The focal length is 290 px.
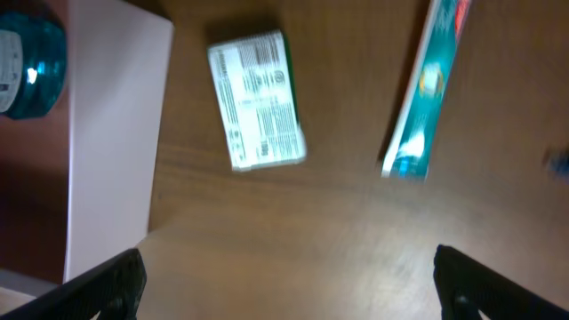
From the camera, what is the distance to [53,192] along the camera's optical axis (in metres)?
0.271

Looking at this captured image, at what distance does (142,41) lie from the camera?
18.8cm

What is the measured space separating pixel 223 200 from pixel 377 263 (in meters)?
0.144

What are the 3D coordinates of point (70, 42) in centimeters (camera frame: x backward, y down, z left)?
(-13.9, -5.7, 10.3)

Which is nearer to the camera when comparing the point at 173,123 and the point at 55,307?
the point at 55,307

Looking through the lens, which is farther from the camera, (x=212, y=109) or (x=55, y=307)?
(x=212, y=109)

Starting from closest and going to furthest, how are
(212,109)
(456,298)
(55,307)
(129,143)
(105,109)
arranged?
(55,307)
(456,298)
(105,109)
(129,143)
(212,109)

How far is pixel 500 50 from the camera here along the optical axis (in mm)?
198

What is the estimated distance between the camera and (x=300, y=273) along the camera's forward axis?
261mm

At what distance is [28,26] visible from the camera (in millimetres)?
204

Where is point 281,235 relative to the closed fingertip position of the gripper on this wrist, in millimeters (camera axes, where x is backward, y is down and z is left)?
(-159, 32, 0)

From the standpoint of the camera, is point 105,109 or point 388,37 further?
point 388,37

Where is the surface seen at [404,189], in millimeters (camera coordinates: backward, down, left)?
(-230, 25, -98)

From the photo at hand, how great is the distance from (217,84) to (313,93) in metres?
0.072

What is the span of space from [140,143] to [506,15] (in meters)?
0.273

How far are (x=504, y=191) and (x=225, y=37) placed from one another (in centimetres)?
24.4

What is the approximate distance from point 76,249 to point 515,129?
0.308 metres

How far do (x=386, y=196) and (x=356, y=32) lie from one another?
0.418ft

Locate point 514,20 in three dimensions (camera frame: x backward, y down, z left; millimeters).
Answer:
(-192, -94, -156)

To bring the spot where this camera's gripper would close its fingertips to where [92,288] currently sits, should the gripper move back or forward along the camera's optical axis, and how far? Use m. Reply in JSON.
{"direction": "back", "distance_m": 0.024}

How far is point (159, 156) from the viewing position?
9.81 inches

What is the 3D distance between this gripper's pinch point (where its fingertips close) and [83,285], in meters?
0.054

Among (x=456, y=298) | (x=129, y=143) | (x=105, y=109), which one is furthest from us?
(x=129, y=143)

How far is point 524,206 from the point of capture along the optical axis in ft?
0.726

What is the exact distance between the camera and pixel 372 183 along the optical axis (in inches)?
9.12

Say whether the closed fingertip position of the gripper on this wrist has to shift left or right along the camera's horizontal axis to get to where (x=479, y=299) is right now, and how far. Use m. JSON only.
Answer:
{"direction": "right", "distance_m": 0.051}

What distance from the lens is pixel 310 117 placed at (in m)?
0.225
